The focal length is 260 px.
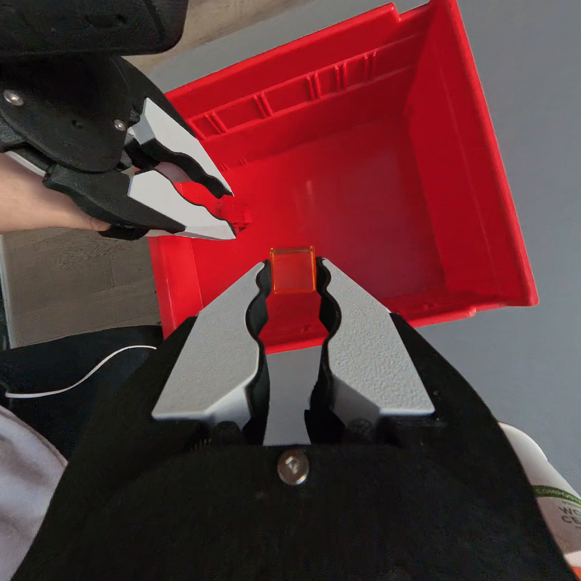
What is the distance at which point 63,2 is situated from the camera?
70 millimetres

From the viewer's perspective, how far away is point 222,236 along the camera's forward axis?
21.8 centimetres

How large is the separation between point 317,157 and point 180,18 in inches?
8.74

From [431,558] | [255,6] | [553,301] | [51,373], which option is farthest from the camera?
[255,6]

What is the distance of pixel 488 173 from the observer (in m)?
0.160

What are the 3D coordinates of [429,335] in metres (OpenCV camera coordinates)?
(0.137, 0.043, 0.255)

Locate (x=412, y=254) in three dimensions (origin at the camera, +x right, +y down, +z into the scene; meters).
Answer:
(0.123, -0.037, 0.257)

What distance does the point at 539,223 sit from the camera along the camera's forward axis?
23.4 cm

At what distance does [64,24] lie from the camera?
0.247ft

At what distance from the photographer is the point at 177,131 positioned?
17.9cm

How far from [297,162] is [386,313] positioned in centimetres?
24.4

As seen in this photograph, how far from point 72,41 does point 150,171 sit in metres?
0.079

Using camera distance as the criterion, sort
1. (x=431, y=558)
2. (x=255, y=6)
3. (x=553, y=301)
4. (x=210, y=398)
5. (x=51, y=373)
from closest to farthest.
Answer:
(x=431, y=558)
(x=210, y=398)
(x=553, y=301)
(x=51, y=373)
(x=255, y=6)

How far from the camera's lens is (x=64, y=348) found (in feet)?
0.997

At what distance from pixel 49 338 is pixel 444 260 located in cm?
174.4

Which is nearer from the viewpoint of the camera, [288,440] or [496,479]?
[496,479]

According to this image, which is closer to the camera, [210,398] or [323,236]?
[210,398]

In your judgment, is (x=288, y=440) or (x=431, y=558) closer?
(x=431, y=558)

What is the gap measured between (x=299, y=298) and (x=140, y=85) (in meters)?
0.208

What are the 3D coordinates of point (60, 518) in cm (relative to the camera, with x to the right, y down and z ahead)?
(-4.1, 4.1, 4.9)

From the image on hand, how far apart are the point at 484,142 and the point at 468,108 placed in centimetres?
2.7

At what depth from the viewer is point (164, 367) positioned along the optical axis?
7.7 centimetres

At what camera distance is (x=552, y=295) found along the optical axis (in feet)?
0.758
